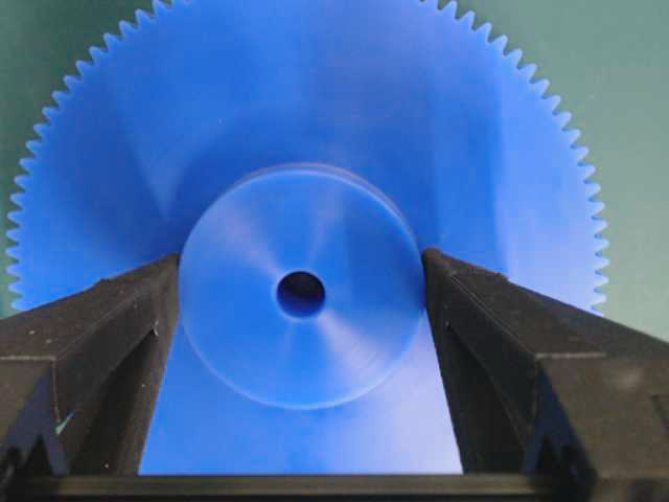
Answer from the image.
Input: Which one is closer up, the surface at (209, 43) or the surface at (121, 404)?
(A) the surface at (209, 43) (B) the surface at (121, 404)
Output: B
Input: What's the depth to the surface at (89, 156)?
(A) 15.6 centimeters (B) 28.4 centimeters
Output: A
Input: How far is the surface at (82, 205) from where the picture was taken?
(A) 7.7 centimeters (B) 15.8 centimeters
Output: B
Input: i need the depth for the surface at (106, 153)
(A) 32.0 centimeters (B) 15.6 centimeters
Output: B
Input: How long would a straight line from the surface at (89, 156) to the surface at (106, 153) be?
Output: 0.4 centimeters
